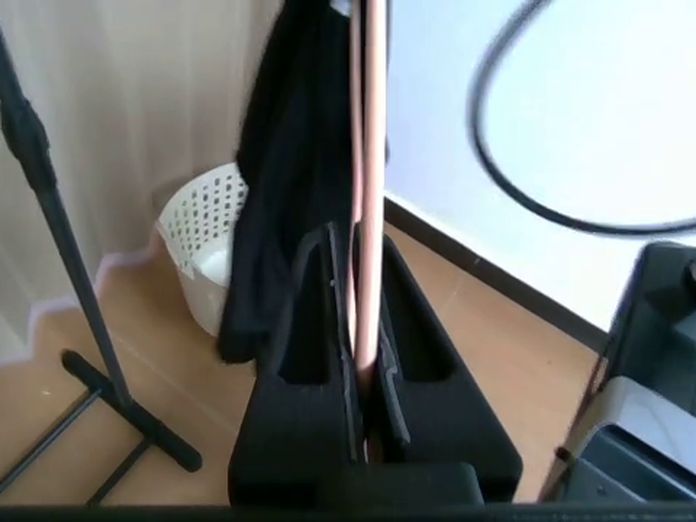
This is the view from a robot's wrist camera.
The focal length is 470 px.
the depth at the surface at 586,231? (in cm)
129 cm

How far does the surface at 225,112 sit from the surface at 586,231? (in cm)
97 cm

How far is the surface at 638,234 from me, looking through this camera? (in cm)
123 cm

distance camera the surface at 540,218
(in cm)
133 cm

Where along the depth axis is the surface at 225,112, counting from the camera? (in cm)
114 cm

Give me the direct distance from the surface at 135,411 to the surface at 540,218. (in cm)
113 cm

